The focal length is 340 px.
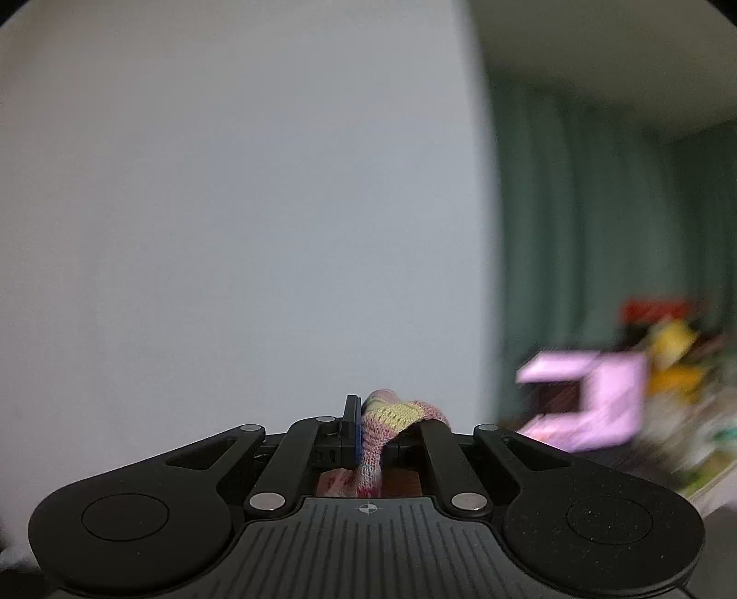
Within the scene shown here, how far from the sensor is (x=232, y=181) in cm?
38.6

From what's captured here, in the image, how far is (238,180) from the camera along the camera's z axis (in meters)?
0.387

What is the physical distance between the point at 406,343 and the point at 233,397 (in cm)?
22.5

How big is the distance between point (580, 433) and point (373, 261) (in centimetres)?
53.1

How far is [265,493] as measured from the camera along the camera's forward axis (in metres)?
0.062

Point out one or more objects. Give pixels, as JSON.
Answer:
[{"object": "knitted garment", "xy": [384, 426]}]

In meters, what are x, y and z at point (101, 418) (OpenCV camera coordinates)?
(-0.383, 0.143, 0.377)

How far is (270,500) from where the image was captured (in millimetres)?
60

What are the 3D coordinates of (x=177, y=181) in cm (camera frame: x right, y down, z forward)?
(-24.6, -18.1, 37.7)

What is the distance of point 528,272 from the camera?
3.786 feet

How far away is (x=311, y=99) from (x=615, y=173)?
1595 millimetres

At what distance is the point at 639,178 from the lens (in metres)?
1.243

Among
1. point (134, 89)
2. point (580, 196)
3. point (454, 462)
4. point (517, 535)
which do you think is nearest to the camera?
point (517, 535)

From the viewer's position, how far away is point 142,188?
0.371 metres

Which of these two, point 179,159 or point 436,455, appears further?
point 179,159

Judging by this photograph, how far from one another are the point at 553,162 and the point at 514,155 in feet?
0.667

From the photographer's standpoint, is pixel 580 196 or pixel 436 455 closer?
pixel 436 455

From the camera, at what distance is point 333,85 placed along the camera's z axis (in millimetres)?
389
